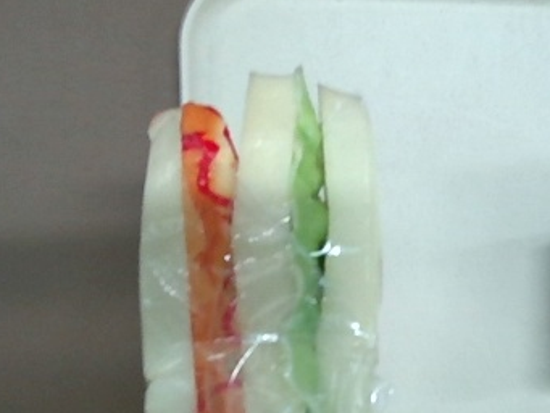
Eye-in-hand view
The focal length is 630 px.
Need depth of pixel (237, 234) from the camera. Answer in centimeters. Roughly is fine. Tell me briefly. Roughly 12 cm from the viewpoint.
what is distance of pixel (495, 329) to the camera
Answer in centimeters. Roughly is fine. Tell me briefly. Around 29 cm.
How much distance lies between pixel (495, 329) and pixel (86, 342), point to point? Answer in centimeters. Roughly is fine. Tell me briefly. About 20 cm.
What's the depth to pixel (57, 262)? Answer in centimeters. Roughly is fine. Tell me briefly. I'd say 31 cm.
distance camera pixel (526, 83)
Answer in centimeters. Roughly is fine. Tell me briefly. Roughly 28 cm from the viewpoint.
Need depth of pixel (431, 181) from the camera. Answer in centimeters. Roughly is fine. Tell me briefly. Approximately 29 cm.
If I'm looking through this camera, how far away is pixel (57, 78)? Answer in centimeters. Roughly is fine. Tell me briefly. Approximately 30 cm.
